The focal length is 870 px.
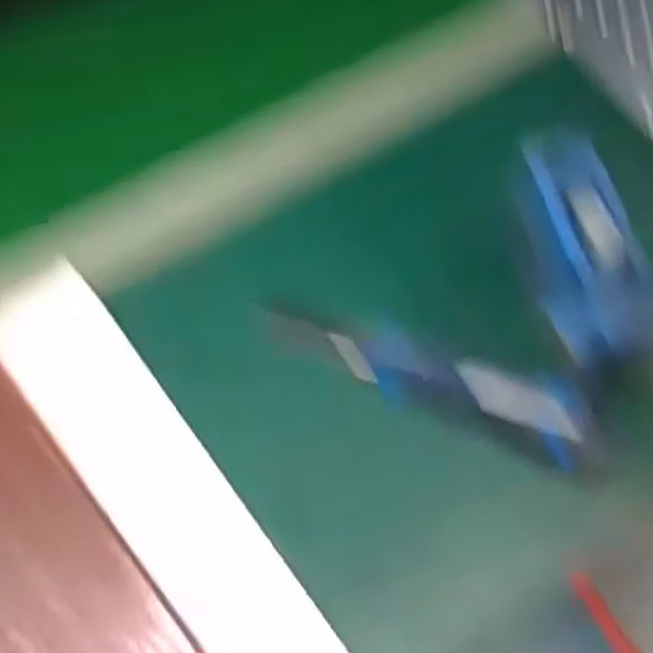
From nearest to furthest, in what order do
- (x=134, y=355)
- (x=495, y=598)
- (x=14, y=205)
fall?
1. (x=495, y=598)
2. (x=134, y=355)
3. (x=14, y=205)

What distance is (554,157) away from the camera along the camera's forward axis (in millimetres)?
489

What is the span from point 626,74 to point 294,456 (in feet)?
0.908

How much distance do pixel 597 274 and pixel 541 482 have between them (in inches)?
4.81

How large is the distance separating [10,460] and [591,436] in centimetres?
32.0

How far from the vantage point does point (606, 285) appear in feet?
1.595

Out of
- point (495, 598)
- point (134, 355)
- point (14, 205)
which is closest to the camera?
point (495, 598)

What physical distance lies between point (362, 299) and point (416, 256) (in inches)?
1.67

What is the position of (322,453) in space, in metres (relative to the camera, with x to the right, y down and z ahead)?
(-0.001, 0.071, 0.513)

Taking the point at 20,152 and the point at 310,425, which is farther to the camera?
the point at 20,152

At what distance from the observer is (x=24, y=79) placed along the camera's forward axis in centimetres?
65.6

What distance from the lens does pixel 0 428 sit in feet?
1.603

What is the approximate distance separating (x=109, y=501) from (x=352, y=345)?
0.515 ft

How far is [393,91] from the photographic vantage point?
610 mm

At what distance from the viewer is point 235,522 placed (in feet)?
1.586

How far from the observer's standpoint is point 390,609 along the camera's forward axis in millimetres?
491

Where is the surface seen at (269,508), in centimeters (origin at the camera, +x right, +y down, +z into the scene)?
(-3.2, 10.2, 51.2)

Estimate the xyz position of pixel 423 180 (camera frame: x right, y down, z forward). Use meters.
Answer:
(0.062, -0.093, 0.542)

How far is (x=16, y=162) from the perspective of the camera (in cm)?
64.9

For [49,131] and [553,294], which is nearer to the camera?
[553,294]

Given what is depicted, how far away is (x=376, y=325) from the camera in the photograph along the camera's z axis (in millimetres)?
516

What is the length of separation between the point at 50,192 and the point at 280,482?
0.298 metres
